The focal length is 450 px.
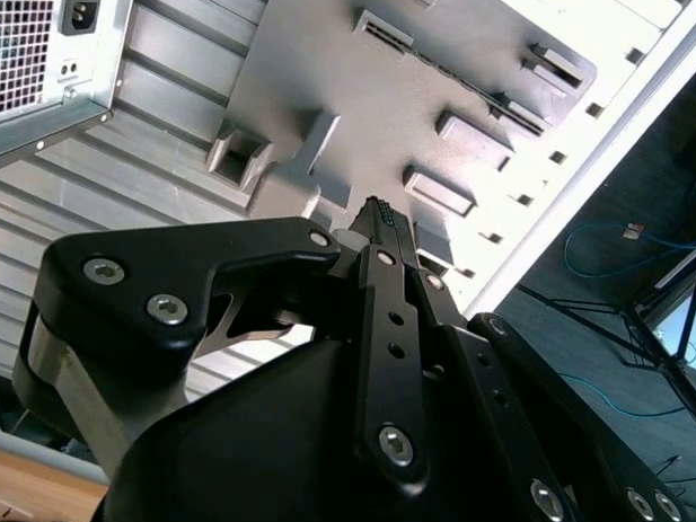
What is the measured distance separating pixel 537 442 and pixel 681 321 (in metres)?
1.468

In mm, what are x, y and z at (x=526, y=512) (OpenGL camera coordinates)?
(25, -36, -63)

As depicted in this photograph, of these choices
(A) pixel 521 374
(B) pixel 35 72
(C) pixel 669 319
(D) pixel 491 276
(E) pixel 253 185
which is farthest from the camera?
(C) pixel 669 319

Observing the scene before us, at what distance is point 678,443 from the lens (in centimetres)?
173.3

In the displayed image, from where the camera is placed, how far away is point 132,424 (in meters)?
0.068

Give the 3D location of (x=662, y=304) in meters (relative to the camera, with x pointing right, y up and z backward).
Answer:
(0.870, -0.122, -1.224)

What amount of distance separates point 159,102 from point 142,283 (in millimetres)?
308

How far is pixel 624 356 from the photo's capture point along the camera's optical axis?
1507mm

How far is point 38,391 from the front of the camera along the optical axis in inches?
3.41

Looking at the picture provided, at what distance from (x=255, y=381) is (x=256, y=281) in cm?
3.3

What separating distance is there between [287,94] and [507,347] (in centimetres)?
26.5

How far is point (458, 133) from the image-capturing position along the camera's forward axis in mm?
314

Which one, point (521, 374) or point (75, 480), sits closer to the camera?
point (521, 374)

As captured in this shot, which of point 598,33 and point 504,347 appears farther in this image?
point 598,33

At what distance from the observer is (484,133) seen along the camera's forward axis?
31.3cm

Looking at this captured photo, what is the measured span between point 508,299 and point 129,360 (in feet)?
4.779

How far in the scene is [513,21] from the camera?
0.285 meters

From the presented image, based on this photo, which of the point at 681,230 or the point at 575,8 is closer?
the point at 575,8

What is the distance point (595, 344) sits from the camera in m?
1.487

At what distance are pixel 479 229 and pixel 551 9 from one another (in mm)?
161

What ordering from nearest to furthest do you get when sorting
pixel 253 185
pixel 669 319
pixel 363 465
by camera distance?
pixel 363 465 → pixel 253 185 → pixel 669 319

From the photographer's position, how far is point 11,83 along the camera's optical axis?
247 millimetres

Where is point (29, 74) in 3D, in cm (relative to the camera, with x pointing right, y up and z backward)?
(-18.5, 10.8, -25.6)
